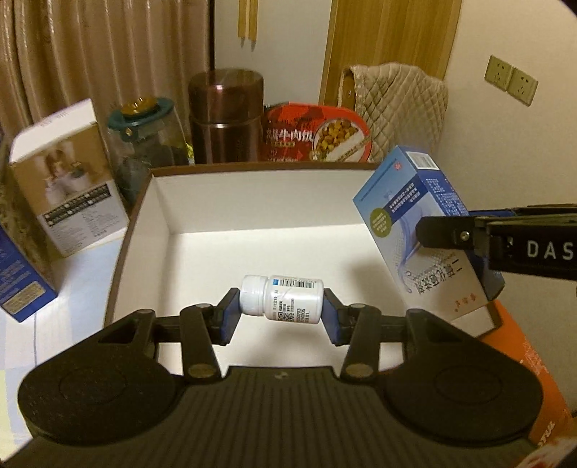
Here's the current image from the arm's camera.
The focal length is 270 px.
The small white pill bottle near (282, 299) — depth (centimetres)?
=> ~13.8 centimetres
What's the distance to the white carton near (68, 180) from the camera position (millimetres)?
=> ~263 millimetres
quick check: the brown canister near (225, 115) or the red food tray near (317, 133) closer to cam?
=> The brown canister
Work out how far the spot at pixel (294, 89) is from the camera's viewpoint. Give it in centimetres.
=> ~60.7 centimetres
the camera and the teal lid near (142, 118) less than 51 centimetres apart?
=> Yes
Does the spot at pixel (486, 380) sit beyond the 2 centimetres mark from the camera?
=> Yes
